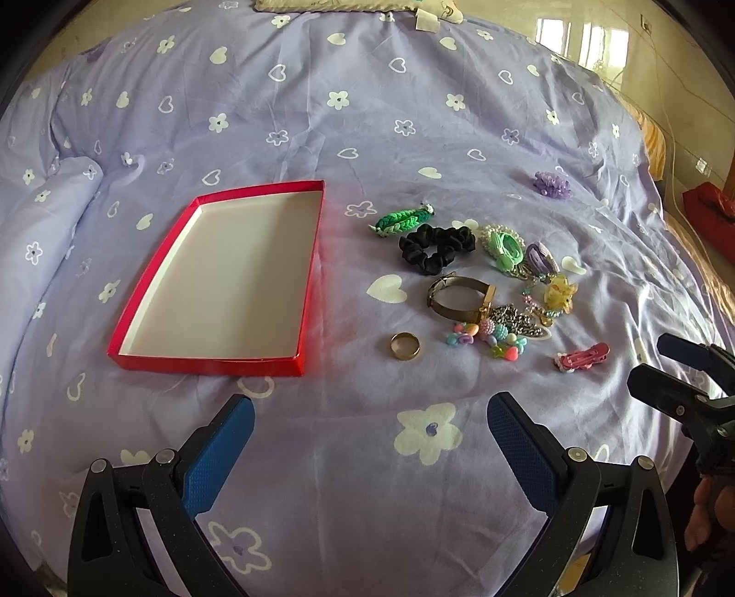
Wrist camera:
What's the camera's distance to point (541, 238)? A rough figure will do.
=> 32 cm
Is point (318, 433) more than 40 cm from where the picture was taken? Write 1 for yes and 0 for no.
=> 0
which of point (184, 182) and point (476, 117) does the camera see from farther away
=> point (476, 117)
